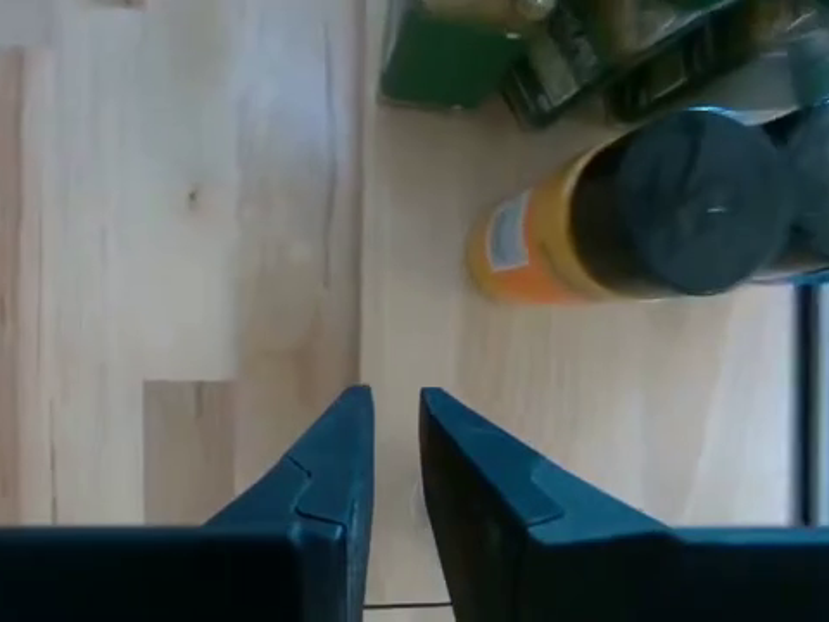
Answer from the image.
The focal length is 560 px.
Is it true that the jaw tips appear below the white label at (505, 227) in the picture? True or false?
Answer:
true
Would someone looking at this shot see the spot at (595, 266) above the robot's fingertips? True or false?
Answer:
true
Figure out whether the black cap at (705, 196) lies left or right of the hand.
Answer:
right
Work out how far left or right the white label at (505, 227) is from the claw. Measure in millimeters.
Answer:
45 millimeters right
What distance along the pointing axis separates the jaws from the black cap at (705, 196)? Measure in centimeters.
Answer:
3.6 centimeters
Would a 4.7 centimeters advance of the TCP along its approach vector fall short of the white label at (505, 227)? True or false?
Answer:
true
